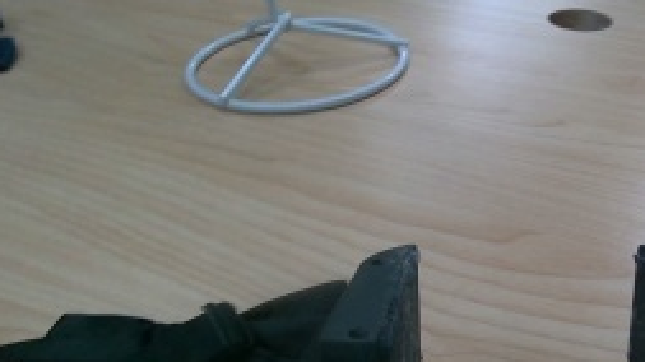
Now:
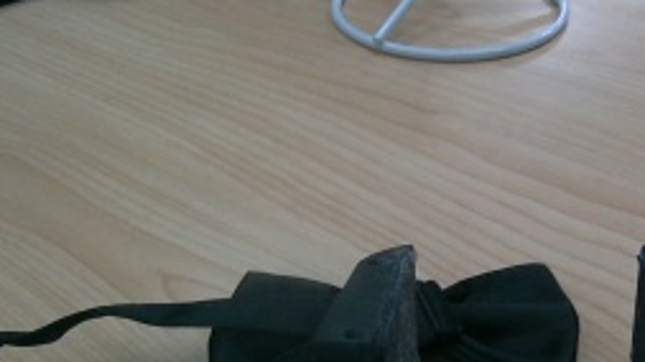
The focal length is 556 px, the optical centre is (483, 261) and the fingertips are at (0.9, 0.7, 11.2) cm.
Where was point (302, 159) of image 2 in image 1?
[140, 212]
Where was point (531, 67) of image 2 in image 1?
[368, 112]
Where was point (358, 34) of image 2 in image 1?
[206, 94]
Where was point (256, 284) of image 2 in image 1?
[73, 324]
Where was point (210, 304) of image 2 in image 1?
[22, 345]
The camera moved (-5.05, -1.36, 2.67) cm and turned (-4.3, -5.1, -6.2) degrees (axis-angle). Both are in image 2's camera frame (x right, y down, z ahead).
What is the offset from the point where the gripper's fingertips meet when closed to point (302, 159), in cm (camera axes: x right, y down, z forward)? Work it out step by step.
Match in image 1: (140, 212)
Lens distortion: small
With the camera's turn undone = (140, 212) rotated by (4.3, 5.1, 6.2) degrees = (210, 140)
Parallax in x = 210 - 302 = -92 px
Pixels from centre = 210 - 483 = -273 px
Depth = (focal length * move right - pixels from centre * move ahead) / parallax = (556 * (-5.05) - (-273) * 2.67) / (-92) = (-2807.8 - (-728.91)) / (-92) = -2078.89 / (-92) = 22.6 cm
Right of the camera = (x - centre x) * depth / focal length = (302 - 483) * 22.6 / 556 = -7.4 cm
Down from the camera = (y - centre y) * depth / focal length = (159 - 261) * 22.6 / 556 = -4.1 cm
Offset = (right, down, depth) - fingertips = (-7.4, -4.1, 22.6) - (0.9, 0.7, 11.2) = (-8.3, -4.8, 11.4) cm
Between the fingers? no
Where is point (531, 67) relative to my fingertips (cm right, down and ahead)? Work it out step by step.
Match in image 1: (368, 112)
Lens distortion: small
With the camera's turn undone = (368, 112) rotated by (4.3, 5.1, 6.2) degrees = (436, 60)
Parallax in x = 436 - 531 = -95 px
Pixels from centre = 436 - 483 = -47 px
Depth = (focal length * move right - pixels from centre * move ahead) / parallax = (556 * (-5.05) - (-47) * 2.67) / (-95) = (-2807.8 - (-125.49)) / (-95) = -2682.31 / (-95) = 28.2 cm
Right of the camera = (x - centre x) * depth / focal length = (531 - 483) * 28.2 / 556 = 2.4 cm
Down from the camera = (y - centre y) * depth / focal length = (67 - 261) * 28.2 / 556 = -9.8 cm
Offset = (right, down, depth) - fingertips = (2.4, -9.8, 28.2) - (0.9, 0.7, 11.2) = (1.5, -10.5, 17.0) cm
Between the fingers? no
